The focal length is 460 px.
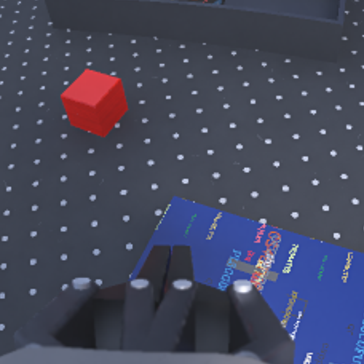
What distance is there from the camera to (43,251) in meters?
0.323

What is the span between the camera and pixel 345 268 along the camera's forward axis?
0.282 metres

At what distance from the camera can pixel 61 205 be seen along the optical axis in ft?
1.137

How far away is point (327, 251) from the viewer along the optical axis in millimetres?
291

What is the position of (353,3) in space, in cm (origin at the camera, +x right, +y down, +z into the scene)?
(19.7, -20.3, 47.8)

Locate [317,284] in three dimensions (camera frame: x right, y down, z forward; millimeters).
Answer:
(85, 65, 278)

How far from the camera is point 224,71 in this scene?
42.2cm

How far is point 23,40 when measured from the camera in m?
0.489

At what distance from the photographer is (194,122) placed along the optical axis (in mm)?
386

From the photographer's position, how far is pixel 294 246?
0.972ft

